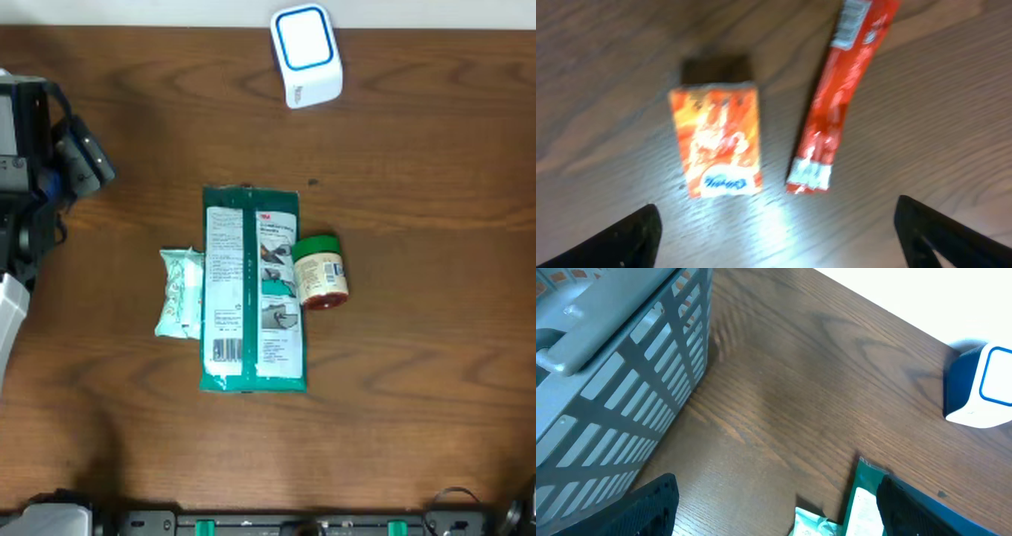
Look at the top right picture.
Which horizontal and vertical shift centers the end effector on the orange packet @ <716, 141> in cm? Answer in JSON. Count left and up as positive.
=> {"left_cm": 3.4, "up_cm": 0.5}
Which horizontal and vertical shift centers the end effector on the red stick pack @ <844, 89> in cm? Answer in JSON. Positive means left and up.
=> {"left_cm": -5.0, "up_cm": 2.9}
Forward gap along the gripper's axis between gripper tips and the red stick pack @ <844, 89> in cm? Answer in JSON.
=> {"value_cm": 9.4}
Tell me whether the jaws would still fall short of the orange packet @ <716, 141> once pushed 3.3 cm along their axis. Answer in JSON.
=> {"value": true}
